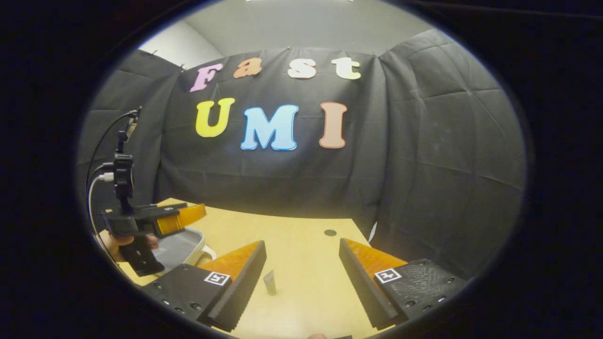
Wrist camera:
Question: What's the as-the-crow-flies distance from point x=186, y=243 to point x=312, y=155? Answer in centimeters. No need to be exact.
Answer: 82 centimeters

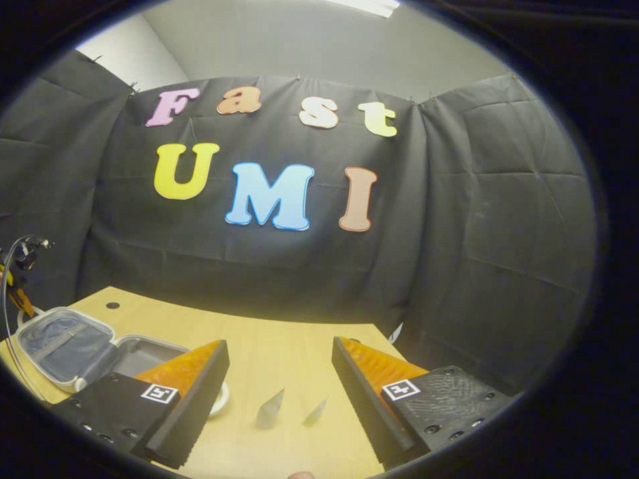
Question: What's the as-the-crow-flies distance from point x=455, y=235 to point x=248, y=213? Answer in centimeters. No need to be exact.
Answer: 90 centimeters

